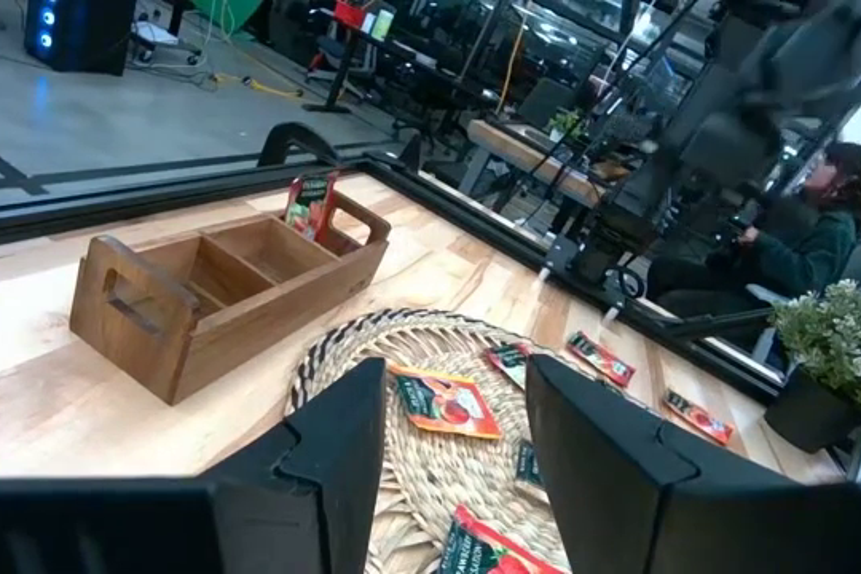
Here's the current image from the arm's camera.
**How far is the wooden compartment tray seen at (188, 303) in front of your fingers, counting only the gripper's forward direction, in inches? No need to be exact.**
Approximately 6 inches.

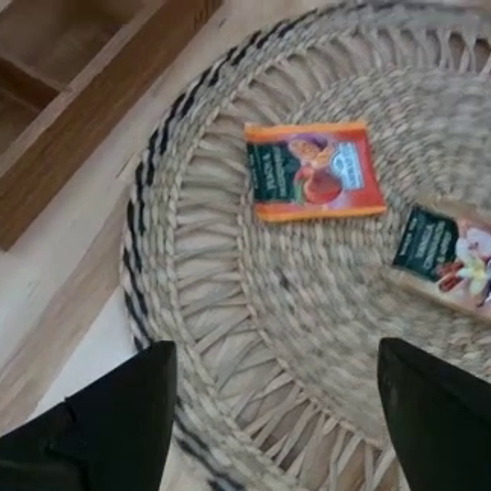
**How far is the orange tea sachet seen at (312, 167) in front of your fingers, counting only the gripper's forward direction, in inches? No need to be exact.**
Approximately 8 inches.

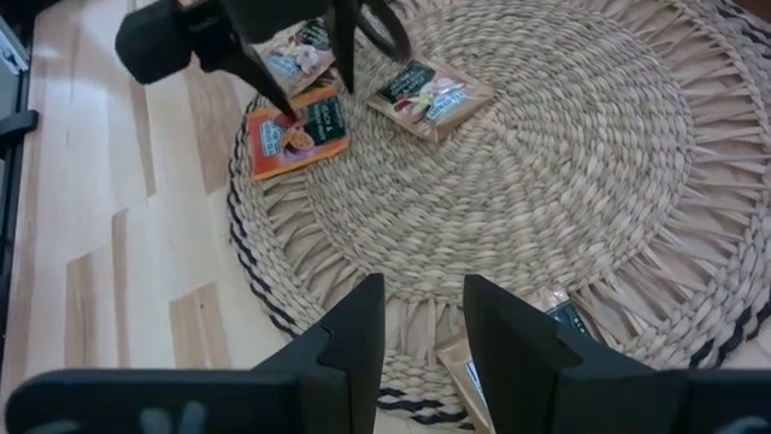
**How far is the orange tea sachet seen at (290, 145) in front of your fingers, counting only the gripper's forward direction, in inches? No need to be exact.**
Approximately 8 inches.

